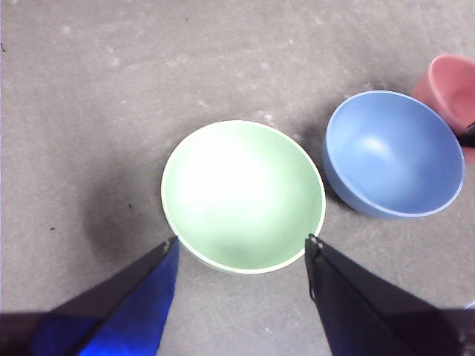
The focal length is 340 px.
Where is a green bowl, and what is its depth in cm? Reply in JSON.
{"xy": [244, 197], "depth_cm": 37.6}
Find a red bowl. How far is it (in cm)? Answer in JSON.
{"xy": [448, 86], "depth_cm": 43.4}
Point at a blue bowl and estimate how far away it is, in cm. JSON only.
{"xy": [392, 152], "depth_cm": 43.0}
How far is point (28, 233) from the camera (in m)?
0.331
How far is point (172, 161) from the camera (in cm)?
30.6
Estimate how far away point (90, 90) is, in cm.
42.0
